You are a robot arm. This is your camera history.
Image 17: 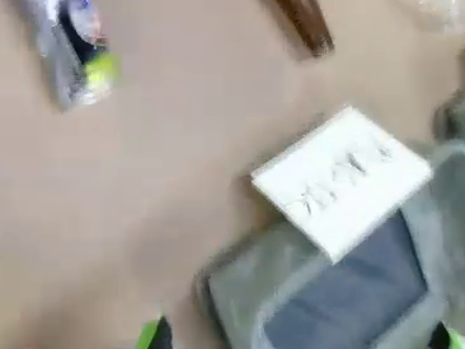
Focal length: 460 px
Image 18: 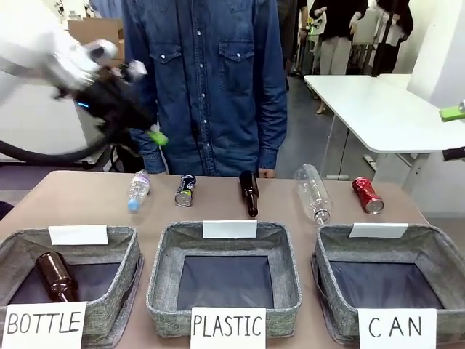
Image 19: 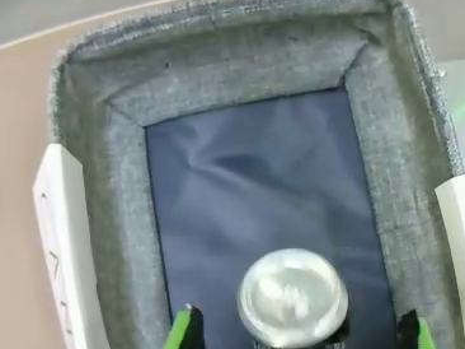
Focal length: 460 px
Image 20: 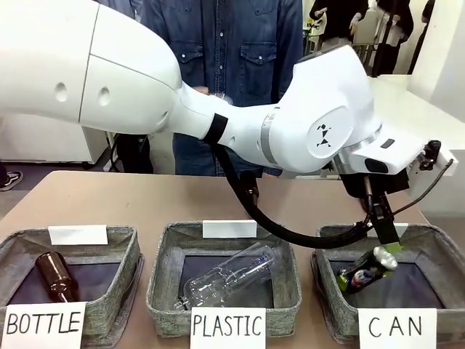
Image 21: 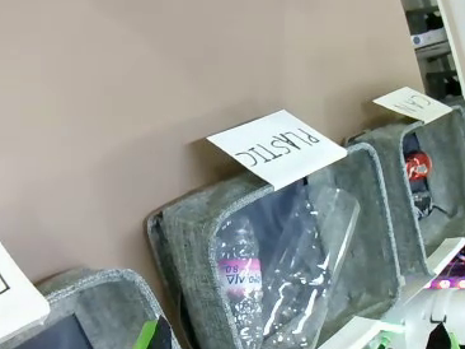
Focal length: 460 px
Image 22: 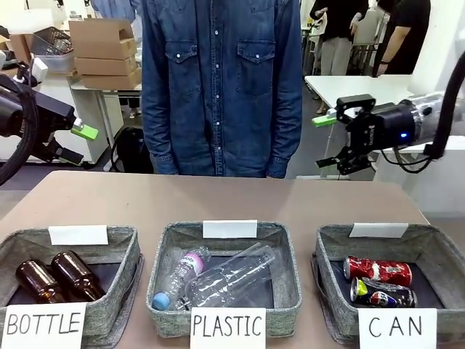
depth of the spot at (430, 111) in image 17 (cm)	52.0
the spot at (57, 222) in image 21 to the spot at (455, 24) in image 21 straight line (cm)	173.6
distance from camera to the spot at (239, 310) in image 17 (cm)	33.2
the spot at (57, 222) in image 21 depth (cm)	38.7
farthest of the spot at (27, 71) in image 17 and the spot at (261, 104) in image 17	spot at (261, 104) in image 17
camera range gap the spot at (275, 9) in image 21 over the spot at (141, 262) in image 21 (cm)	17.7
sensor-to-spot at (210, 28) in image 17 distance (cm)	40.2
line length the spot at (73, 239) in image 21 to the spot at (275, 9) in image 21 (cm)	41.1
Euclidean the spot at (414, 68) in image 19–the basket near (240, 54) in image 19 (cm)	11.9
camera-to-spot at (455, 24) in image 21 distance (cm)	162.6
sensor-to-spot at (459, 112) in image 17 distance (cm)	50.2
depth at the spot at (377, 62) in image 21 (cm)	78.3
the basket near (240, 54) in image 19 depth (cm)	31.6
